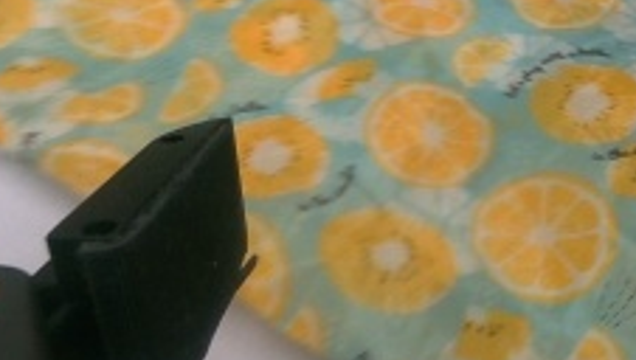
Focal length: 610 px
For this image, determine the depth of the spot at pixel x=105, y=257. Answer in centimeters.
7.7 centimeters

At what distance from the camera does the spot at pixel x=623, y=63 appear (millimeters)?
241 millimeters

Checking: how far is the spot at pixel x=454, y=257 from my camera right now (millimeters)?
201 millimeters

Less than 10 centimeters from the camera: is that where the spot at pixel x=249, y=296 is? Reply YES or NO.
NO

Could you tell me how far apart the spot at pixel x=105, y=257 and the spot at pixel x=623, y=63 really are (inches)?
9.1 inches

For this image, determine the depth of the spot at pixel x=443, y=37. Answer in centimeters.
26.9 centimeters

